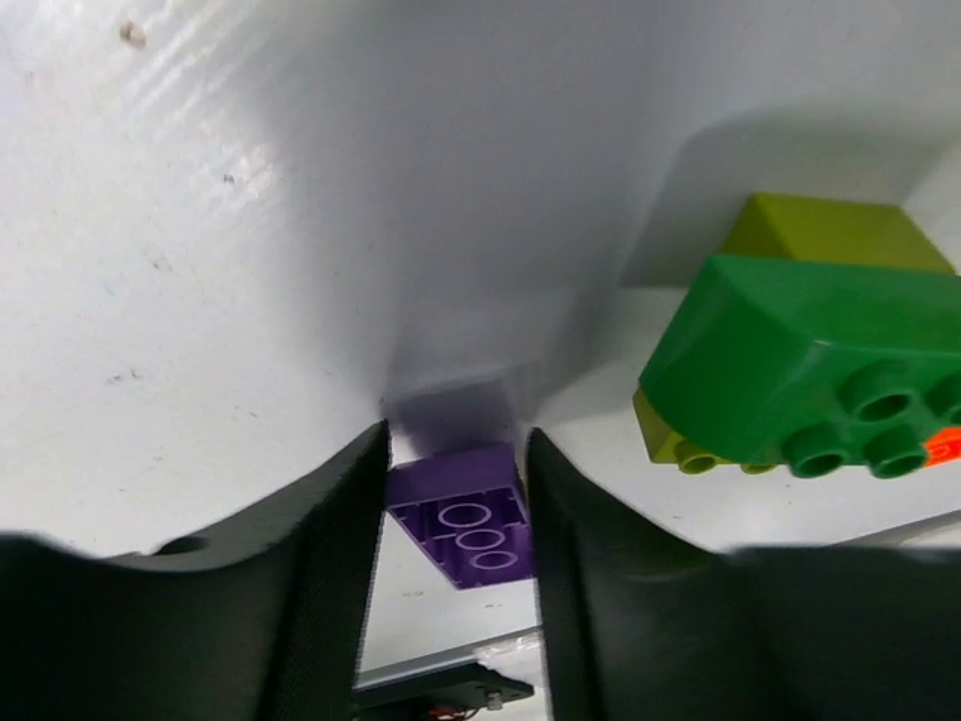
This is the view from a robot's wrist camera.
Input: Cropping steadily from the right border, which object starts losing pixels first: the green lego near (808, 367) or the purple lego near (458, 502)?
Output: the green lego
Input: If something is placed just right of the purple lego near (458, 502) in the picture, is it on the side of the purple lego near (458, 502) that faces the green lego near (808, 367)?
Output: yes
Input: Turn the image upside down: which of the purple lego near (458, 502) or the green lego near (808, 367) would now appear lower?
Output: the green lego
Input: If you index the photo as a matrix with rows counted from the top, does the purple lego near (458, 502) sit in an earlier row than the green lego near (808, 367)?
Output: no
